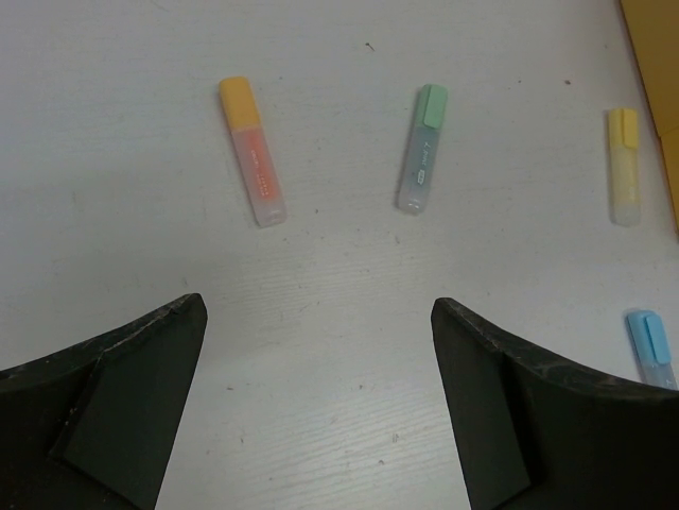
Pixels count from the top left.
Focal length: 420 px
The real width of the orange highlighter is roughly 24 millimetres.
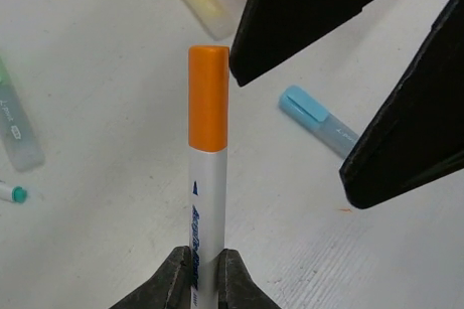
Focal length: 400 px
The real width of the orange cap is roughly 11 millimetres.
